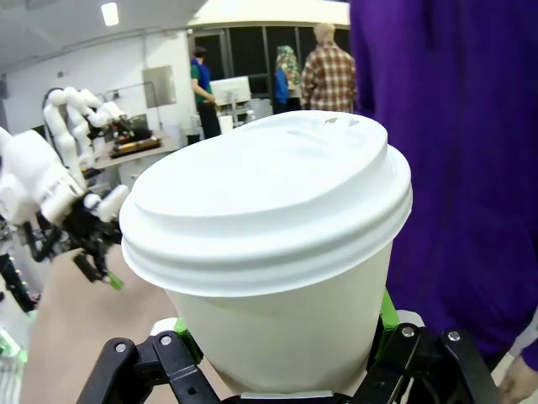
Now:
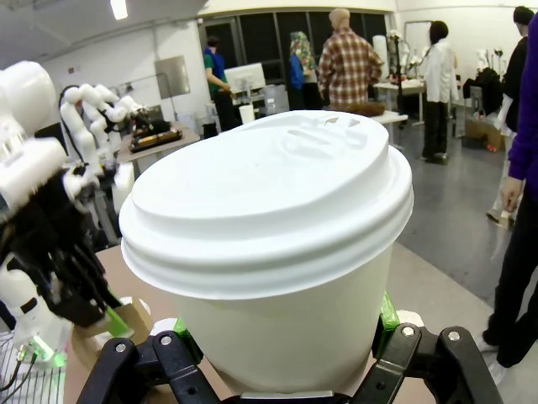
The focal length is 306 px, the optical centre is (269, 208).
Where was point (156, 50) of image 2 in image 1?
[145, 59]
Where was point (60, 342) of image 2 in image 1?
[26, 340]
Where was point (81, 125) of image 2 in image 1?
[63, 129]
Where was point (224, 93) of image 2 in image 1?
[208, 104]
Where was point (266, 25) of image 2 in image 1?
[255, 39]
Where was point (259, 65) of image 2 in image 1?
[245, 78]
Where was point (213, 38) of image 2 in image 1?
[201, 49]
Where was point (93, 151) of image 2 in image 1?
[74, 156]
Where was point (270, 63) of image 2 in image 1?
[257, 77]
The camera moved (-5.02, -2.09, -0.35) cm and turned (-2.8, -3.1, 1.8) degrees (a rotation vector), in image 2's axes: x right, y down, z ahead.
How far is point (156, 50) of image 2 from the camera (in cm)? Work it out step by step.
In image 1: (145, 59)
Lens distortion: too large to triangulate
Depth ≈ 511.6 cm
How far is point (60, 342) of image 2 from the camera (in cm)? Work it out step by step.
In image 1: (26, 340)
Lens distortion: too large to triangulate
Depth ≈ 66.6 cm
